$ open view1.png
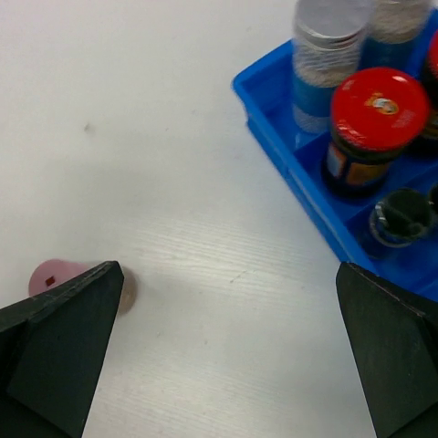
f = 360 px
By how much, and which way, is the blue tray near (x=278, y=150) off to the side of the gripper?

right 4.4 cm

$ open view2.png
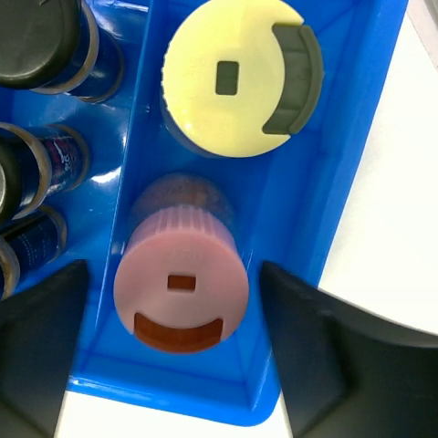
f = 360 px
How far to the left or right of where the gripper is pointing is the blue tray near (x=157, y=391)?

left 0.7 cm

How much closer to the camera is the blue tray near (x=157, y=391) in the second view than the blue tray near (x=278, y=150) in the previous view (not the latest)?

15.6 cm

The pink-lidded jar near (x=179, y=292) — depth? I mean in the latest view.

~11.8 cm

